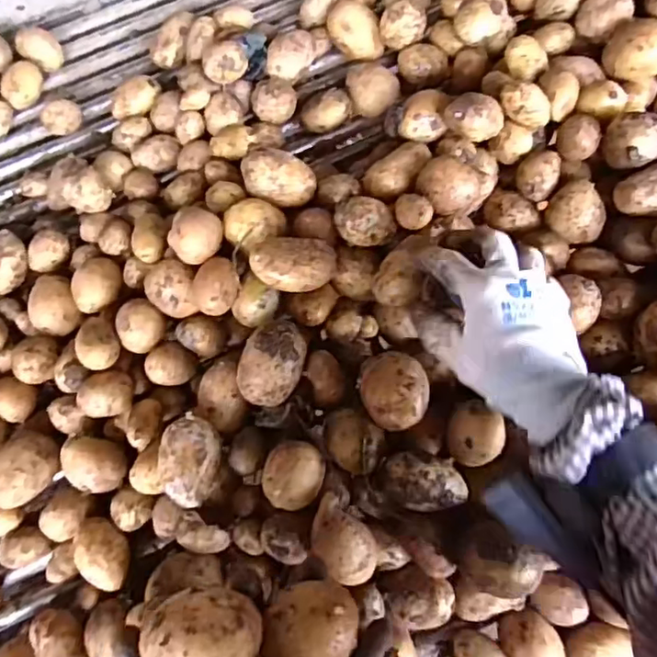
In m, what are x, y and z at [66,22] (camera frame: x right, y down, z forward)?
(-0.320, -0.373, 0.681)

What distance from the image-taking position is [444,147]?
1.782 feet

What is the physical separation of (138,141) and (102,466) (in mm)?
325

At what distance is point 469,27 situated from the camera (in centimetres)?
56.6

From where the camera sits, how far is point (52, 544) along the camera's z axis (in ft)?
1.637

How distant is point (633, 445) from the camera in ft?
1.087

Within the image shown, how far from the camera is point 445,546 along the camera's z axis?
448 millimetres

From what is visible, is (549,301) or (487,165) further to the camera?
(487,165)

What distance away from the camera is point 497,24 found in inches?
22.37

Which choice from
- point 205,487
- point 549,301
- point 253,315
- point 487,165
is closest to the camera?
point 549,301

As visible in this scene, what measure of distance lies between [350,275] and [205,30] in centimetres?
32.5

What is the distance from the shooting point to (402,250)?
486mm

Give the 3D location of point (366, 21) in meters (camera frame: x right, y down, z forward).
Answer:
(0.040, -0.324, 0.603)

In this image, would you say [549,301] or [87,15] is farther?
[87,15]

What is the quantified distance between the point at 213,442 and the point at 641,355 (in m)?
0.346

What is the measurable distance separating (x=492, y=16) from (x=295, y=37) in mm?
199

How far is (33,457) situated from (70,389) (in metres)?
0.062

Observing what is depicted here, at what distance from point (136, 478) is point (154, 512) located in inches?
1.66

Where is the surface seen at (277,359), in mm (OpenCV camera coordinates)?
(-40, 24, 459)

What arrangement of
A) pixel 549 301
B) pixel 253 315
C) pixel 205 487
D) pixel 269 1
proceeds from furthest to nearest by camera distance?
1. pixel 269 1
2. pixel 253 315
3. pixel 205 487
4. pixel 549 301

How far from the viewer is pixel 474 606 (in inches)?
18.39

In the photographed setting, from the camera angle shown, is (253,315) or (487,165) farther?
(487,165)

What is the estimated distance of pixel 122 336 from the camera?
505 mm
